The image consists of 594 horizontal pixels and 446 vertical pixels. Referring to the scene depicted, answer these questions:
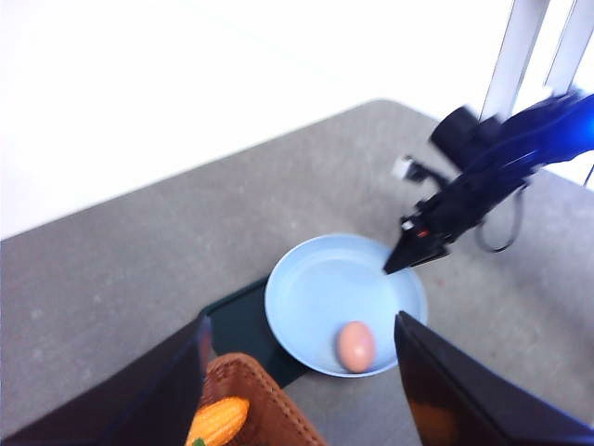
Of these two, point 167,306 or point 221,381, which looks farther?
point 167,306

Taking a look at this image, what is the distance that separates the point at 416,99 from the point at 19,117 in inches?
42.93

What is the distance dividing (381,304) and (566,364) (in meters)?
0.26

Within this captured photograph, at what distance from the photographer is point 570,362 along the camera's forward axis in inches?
22.69

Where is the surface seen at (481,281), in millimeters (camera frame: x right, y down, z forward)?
(280, 95, 688)

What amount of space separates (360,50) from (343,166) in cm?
34.9

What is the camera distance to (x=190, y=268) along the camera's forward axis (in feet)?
2.25

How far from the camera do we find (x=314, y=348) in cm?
56.3

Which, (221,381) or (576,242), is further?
(576,242)

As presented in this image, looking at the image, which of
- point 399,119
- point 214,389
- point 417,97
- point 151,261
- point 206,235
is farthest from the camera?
point 417,97

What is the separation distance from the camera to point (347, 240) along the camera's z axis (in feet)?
2.25

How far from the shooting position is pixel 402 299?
623mm

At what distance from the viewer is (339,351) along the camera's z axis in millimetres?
547

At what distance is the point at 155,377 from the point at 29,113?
2.380 ft

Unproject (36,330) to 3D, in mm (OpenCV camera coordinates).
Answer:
(-376, 149, 585)

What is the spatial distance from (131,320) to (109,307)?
4.6 cm

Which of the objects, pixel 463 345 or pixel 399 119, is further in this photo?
pixel 399 119

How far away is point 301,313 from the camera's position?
60.8 centimetres

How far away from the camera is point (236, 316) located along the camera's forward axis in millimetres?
609

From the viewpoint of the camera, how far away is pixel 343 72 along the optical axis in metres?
1.08

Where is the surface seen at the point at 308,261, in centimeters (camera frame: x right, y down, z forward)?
(-0.1, 6.3, 68.2)

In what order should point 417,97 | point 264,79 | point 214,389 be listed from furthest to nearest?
1. point 417,97
2. point 264,79
3. point 214,389

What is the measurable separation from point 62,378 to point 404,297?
0.47 meters
